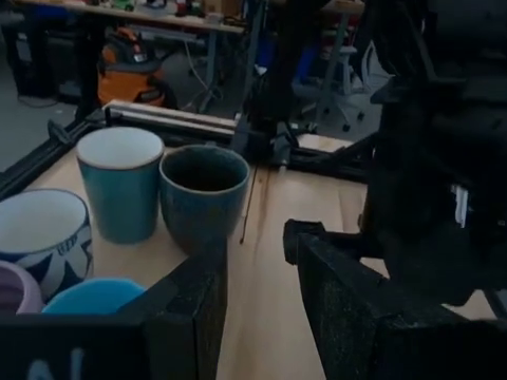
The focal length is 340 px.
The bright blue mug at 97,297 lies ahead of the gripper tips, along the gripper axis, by 4.7 in.
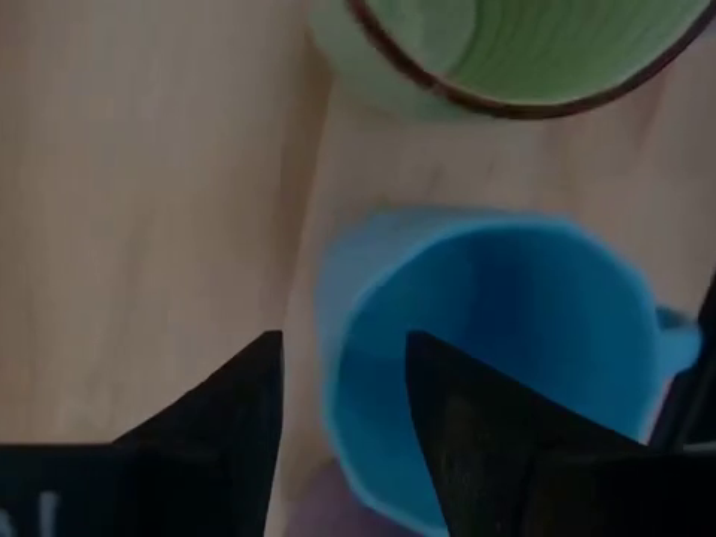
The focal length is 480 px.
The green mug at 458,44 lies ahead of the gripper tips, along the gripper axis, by 4.1 in.
